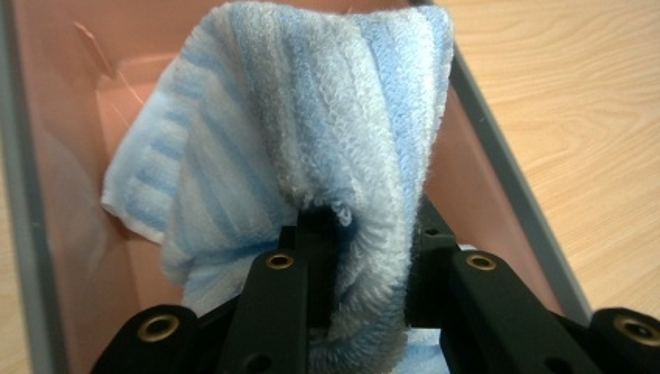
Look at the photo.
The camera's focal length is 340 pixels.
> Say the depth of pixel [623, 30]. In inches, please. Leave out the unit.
16.6
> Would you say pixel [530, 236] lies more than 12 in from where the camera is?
no
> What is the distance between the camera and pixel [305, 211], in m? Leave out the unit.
0.085
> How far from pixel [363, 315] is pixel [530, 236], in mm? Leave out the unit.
122
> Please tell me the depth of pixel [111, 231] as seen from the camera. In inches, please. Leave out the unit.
6.6
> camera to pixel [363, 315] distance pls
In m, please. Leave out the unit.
0.078
